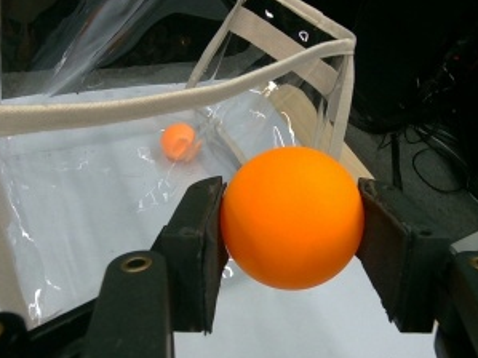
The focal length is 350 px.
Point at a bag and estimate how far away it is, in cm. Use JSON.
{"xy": [72, 186], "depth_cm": 33.7}
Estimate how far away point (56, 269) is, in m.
0.287
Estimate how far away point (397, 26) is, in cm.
127.9
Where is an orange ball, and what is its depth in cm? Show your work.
Position in the image: (178, 146)
Endpoints: (172, 124), (186, 160)
Size in pixels = √((186 − 172)² + (160 − 124)²) = 39 px
Physical size ≈ 4.2 cm
Distance = focal length × physical size / size in pixels = 350 × 4.2 / 39 = 37.7 cm
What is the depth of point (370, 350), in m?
0.323
